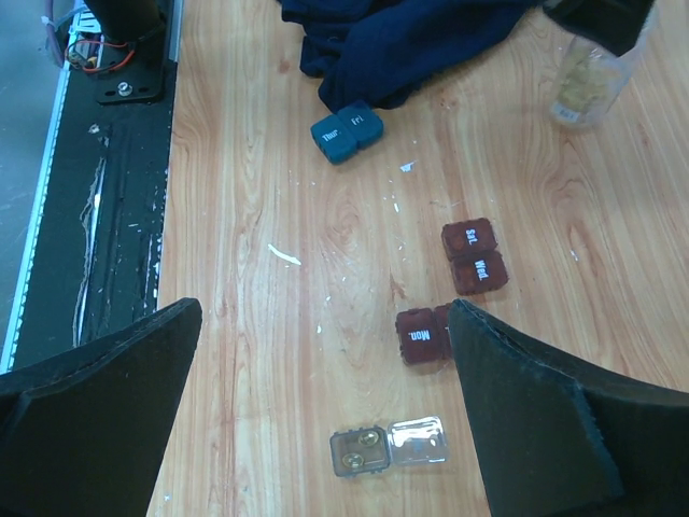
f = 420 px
Is the small grey box seen at 361,450 located more distant from the camera compared to the dark blue cloth seen at 409,33? Yes or no?
No.
Find the depth of the teal double box seen at 346,130. Round it.
37 cm.
nearer the camera? pixel 128,429 or pixel 30,140
Pixel 128,429.
